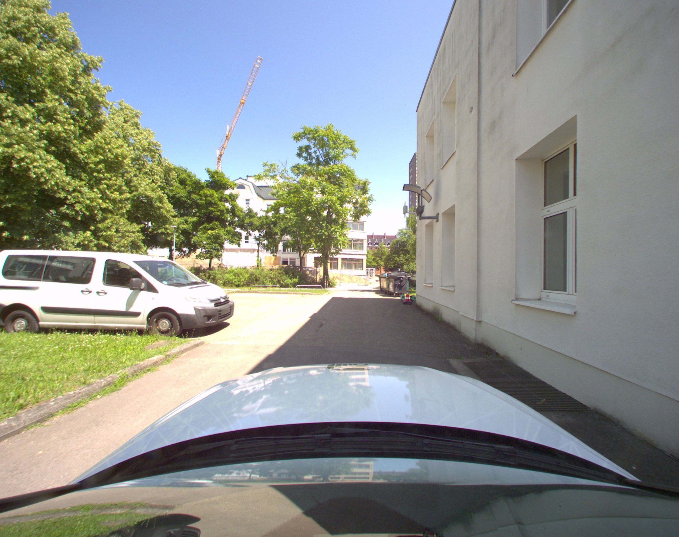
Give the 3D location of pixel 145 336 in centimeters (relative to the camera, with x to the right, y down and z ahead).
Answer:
(-392, 135, 502)

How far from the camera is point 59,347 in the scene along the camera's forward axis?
14.4 feet

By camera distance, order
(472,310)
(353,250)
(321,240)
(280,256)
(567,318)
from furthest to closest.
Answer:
1. (353,250)
2. (280,256)
3. (321,240)
4. (472,310)
5. (567,318)

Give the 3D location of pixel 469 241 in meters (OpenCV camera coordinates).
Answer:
(2.73, -0.54, 5.52)

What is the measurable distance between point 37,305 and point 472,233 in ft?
31.0

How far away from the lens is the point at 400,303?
1185cm

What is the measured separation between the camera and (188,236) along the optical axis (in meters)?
22.1

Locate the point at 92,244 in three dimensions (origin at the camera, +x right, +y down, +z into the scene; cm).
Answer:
(-1136, -99, 1148)

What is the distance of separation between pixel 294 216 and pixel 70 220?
13571mm

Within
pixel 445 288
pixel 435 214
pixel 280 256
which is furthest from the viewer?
pixel 280 256

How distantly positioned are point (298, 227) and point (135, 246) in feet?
40.1

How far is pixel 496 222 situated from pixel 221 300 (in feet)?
20.8

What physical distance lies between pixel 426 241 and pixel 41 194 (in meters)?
16.5

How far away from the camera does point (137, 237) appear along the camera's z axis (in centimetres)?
1441

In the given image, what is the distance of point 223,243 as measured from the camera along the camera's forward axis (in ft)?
69.9

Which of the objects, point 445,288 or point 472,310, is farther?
point 445,288

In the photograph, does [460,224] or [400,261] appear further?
[400,261]

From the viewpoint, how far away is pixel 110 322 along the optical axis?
550 cm

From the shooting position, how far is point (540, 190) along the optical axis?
161 inches

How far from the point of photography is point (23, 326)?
546cm

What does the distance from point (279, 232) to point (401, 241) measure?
45.1m

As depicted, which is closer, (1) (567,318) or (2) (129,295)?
(1) (567,318)

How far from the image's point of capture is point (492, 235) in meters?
4.79
